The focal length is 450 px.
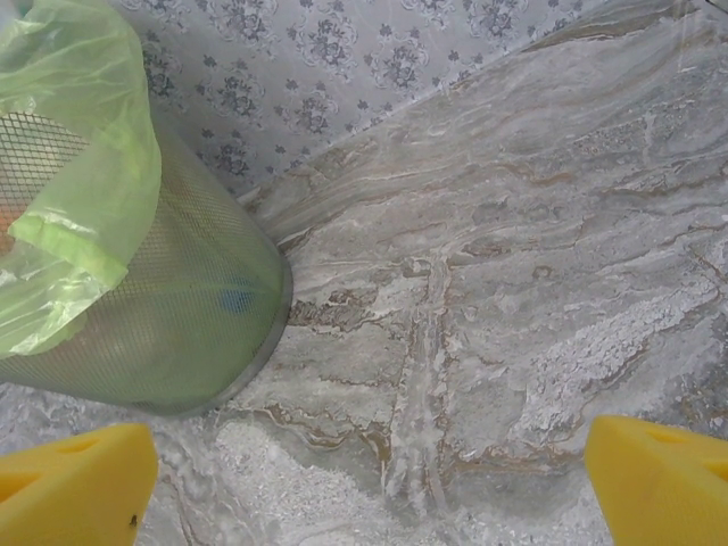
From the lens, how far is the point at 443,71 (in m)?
0.510

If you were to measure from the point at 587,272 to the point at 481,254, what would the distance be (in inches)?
3.23

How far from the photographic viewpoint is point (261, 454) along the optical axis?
36.4 cm

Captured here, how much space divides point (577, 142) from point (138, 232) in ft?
1.159

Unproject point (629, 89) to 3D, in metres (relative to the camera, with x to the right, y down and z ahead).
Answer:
(0.234, -0.164, 0.390)

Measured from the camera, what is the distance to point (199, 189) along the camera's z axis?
0.339 meters

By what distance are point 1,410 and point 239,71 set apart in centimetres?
51.0

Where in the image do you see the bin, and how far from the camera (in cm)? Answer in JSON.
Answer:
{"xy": [135, 284], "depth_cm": 28.9}

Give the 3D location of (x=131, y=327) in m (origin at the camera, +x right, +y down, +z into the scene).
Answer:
(-0.159, 0.036, 0.299)

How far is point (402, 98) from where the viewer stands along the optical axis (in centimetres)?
52.7

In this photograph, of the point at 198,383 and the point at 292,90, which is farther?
the point at 292,90

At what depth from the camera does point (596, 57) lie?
0.426 metres

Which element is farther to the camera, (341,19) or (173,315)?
(341,19)

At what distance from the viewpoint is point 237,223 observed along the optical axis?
378 millimetres

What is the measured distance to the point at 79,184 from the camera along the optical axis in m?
0.228

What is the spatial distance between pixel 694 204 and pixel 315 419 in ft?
1.069

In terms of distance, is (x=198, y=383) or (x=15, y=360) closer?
(x=15, y=360)

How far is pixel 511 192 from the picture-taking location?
15.32 inches
